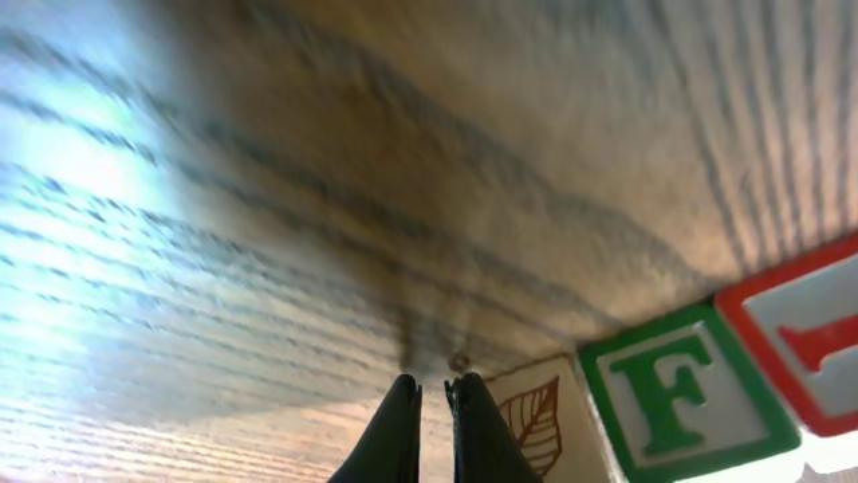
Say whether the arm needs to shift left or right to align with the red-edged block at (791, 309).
right
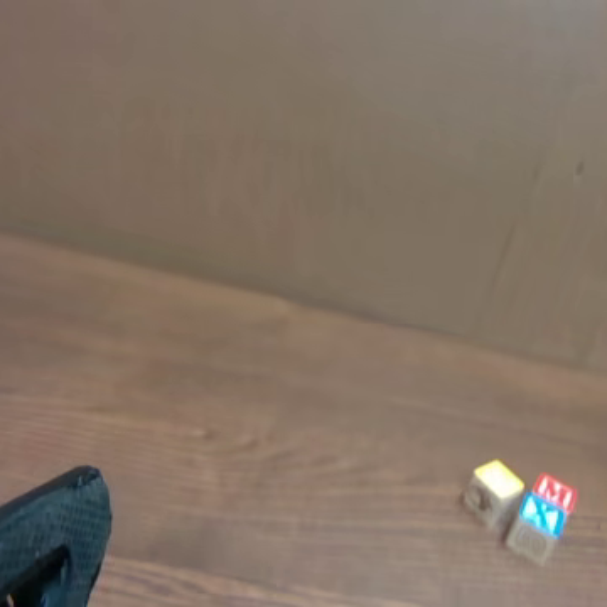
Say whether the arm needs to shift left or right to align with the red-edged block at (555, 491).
right
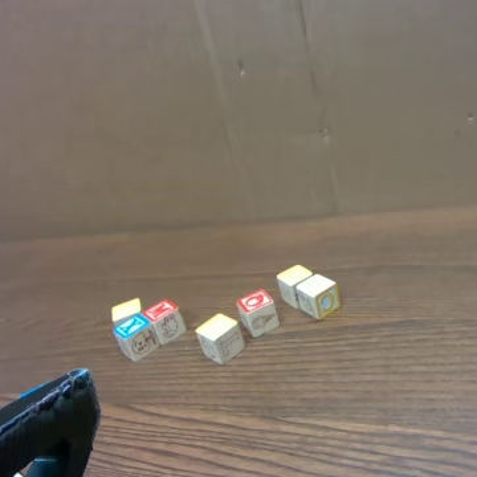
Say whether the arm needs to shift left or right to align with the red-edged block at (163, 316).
left
